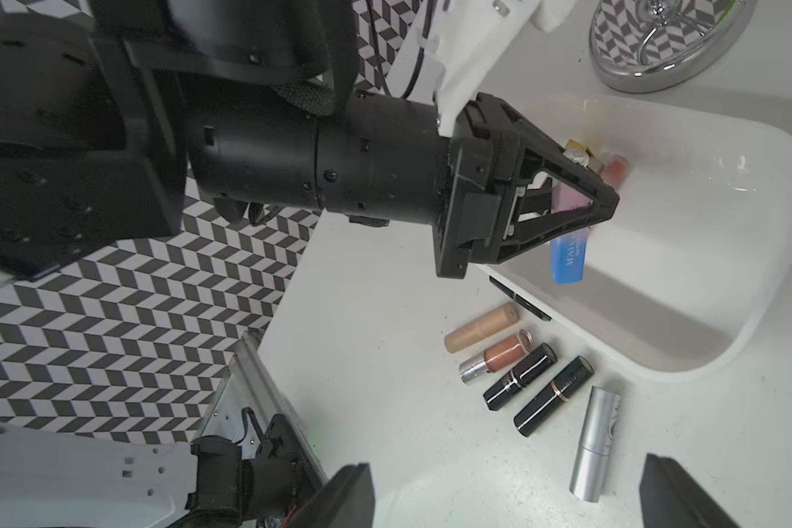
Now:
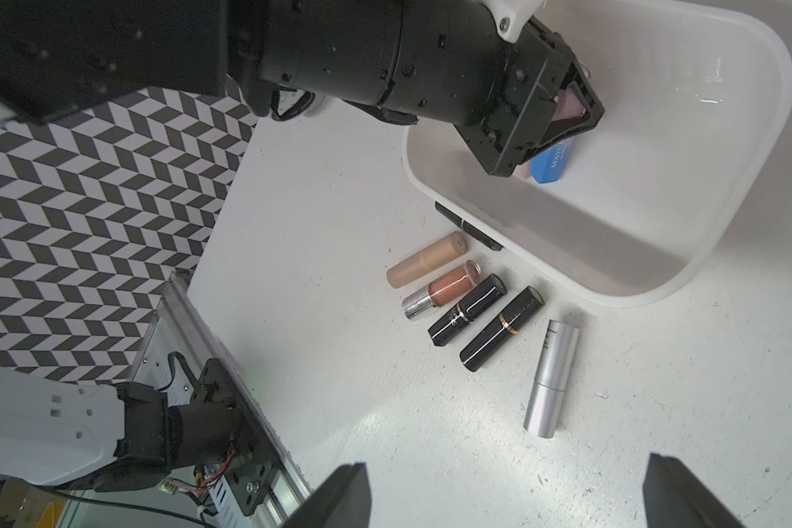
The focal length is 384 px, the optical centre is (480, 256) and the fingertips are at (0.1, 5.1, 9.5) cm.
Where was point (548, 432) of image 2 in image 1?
[593, 496]
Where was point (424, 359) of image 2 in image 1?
[478, 422]
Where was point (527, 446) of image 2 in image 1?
[580, 514]
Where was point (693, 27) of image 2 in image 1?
[708, 126]
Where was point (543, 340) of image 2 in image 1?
[587, 405]
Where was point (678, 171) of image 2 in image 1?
[717, 252]
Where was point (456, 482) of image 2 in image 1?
out of view
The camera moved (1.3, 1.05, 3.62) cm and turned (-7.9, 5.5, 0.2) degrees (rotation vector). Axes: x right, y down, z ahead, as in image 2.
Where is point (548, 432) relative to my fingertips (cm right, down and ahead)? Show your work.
Match in image 1: (593, 496)
Lens distortion: small
Without the rotation = (593, 496) rotated by (7.9, -5.5, -0.2) degrees = (548, 423)
Shift in y = 423 − 432 = -9 px, too small to triangulate
Depth ≈ 26.0 cm
Right of the camera ≈ 4.6 cm
Down from the camera ≈ 11.1 cm
Offset = (right, down, depth) − fingertips = (4.6, 11.1, 26.0) − (0.1, 5.1, 9.5) = (4.5, 6.0, 16.5) cm
If I closed now, would that point be between the fingertips? no
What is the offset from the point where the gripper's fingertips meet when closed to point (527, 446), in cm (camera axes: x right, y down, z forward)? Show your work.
Match in image 1: (580, 514)
Lens distortion: small
Without the rotation = (580, 514) rotated by (7.9, -5.5, -0.2) degrees = (536, 439)
Shift in x = 536 − 527 = 9 px, too small to triangulate
Depth ≈ 28.5 cm
Right of the camera ≈ 3.4 cm
Down from the camera ≈ 13.2 cm
Offset = (right, down, depth) − fingertips = (3.4, 13.2, 28.5) − (0.1, 5.1, 9.5) = (3.3, 8.1, 19.0) cm
If I closed now, would that point be between the fingertips? no
